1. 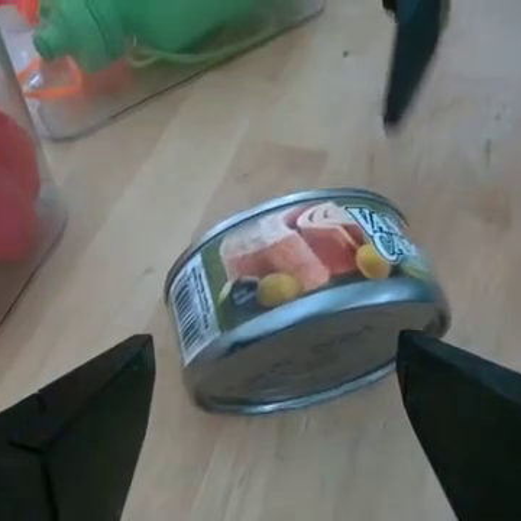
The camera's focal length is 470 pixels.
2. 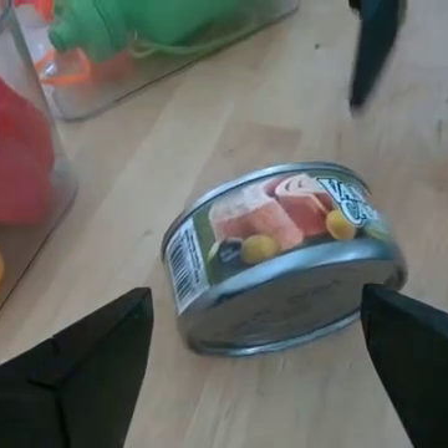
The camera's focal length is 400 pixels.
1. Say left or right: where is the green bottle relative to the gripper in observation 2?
left
